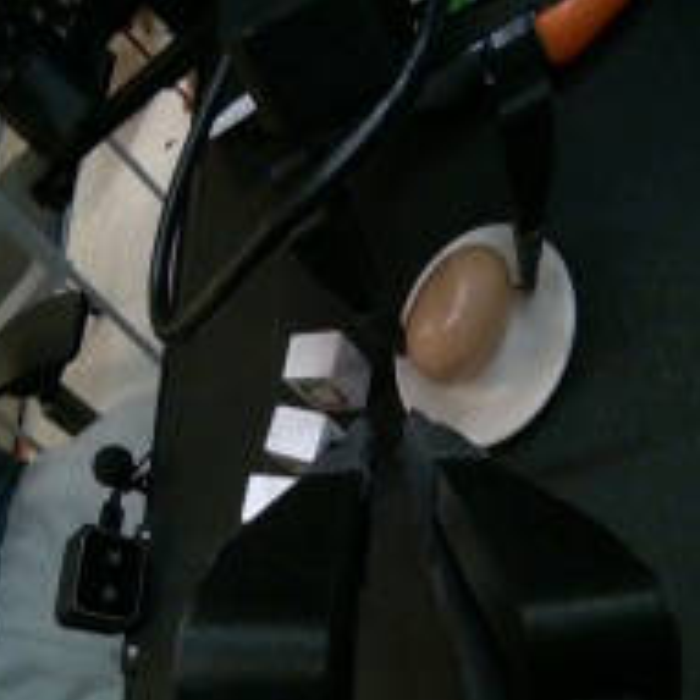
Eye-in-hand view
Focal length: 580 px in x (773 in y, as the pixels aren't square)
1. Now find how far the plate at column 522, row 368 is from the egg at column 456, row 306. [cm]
4.5 cm
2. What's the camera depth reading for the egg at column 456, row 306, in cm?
26.9 cm
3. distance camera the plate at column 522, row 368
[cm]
28.5 cm
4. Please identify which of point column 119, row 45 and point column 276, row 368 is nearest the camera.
point column 276, row 368
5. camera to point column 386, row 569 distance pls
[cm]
29.5 cm
